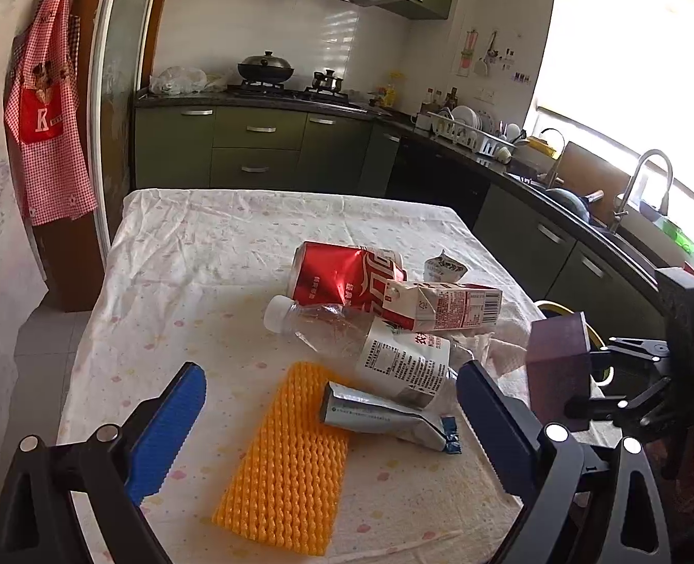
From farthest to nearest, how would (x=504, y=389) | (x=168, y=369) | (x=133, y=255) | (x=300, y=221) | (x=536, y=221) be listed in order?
(x=536, y=221) > (x=300, y=221) > (x=133, y=255) > (x=504, y=389) > (x=168, y=369)

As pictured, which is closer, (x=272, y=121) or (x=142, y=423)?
(x=142, y=423)

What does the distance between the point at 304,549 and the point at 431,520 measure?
9.6 centimetres

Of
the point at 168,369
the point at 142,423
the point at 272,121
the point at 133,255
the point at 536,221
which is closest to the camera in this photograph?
the point at 142,423

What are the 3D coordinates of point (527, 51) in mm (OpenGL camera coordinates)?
(1020, 1249, -1181)

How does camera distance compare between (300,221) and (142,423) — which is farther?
(300,221)

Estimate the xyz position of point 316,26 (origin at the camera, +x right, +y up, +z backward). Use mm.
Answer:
(-163, 1655, -1552)

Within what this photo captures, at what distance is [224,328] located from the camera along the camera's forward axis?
10.82 inches

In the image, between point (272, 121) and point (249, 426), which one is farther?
point (272, 121)

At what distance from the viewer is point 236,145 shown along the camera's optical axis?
55.10 inches

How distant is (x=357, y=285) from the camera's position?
11.85 inches

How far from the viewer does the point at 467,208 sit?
1163mm

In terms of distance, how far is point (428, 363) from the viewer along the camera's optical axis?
227mm

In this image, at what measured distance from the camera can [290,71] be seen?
4.744ft

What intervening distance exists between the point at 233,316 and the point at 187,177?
139.9 centimetres

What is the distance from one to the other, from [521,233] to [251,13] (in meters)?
1.898

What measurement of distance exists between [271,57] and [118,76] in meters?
0.859

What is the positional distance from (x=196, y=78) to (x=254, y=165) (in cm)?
64.8

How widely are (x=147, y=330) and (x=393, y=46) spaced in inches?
95.91

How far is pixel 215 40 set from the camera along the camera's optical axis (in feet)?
4.459

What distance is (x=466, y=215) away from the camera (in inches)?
46.32

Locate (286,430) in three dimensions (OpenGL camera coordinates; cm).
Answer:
(-3.8, -9.7, -18.7)

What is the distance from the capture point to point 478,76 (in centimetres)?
151.2
